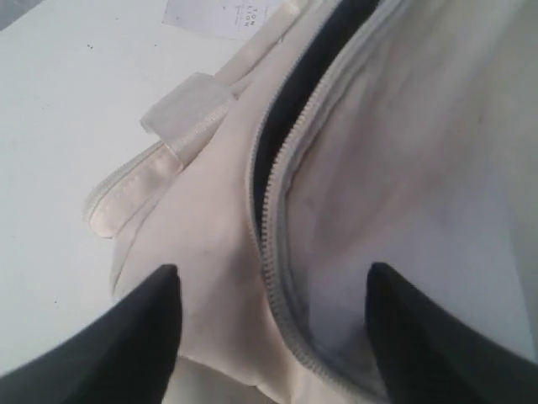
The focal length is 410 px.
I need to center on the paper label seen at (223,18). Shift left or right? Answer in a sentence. The side of the gripper that the paper label seen at (223,18) is on is the left.
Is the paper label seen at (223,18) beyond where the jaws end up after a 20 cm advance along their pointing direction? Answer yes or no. yes
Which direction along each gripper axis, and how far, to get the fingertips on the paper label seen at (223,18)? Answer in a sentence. It's 4.4 cm to the left, 7.9 cm up and 32.8 cm forward in the gripper's frame.
